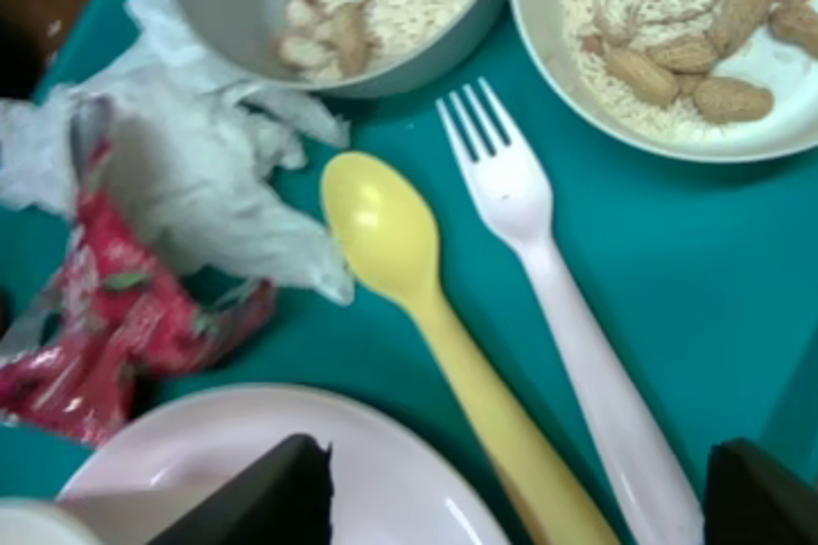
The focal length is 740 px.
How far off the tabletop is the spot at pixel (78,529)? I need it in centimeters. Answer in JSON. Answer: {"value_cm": 7.2}
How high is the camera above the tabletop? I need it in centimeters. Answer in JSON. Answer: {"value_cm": 23.3}
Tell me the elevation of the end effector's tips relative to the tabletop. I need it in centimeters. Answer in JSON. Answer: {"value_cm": 13.5}
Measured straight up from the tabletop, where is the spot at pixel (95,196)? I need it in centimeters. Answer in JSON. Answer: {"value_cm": 5.4}
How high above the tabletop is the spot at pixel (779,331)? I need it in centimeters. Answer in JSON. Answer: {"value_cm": 0.0}
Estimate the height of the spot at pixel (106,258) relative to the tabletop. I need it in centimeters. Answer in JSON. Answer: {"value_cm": 5.4}
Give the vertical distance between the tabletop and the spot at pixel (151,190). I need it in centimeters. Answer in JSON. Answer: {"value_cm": 1.8}
